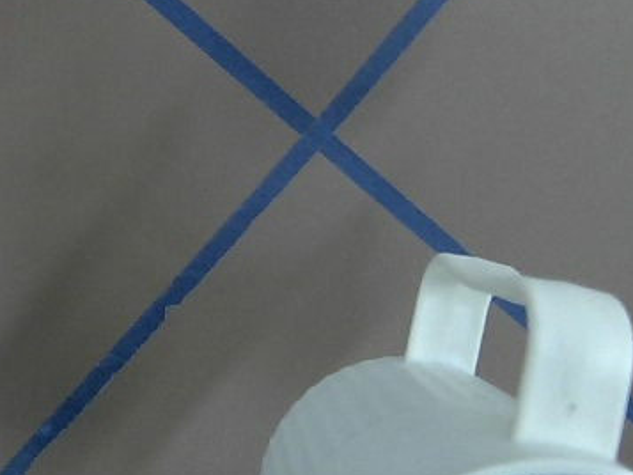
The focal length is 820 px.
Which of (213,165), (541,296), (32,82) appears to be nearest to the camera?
(541,296)

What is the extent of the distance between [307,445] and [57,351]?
199 mm

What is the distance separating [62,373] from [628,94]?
0.919 feet

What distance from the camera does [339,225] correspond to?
37.0cm

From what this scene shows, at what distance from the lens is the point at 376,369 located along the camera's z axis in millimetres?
223

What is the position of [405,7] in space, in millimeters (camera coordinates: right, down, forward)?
(37, -97, 350)

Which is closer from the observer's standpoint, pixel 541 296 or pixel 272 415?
pixel 541 296

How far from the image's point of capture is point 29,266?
1.147ft

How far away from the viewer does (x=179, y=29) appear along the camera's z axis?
13.21 inches

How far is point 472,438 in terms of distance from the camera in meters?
0.164

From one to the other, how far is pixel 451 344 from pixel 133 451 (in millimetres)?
205

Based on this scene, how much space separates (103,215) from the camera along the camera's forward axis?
0.350 metres

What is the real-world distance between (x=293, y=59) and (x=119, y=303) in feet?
0.431

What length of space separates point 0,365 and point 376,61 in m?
0.213

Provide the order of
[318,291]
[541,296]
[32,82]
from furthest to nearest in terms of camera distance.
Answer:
[318,291] → [32,82] → [541,296]

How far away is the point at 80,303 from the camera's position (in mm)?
358

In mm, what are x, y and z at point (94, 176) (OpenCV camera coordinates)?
(-95, -26, 345)

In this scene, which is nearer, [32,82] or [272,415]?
[32,82]

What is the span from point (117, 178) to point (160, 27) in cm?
6.6

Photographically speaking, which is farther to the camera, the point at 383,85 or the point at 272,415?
the point at 272,415

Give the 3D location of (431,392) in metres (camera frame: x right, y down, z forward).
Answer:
(0.026, 0.036, 0.196)

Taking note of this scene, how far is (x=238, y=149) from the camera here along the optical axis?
0.353 meters

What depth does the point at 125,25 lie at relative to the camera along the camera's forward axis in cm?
33.1
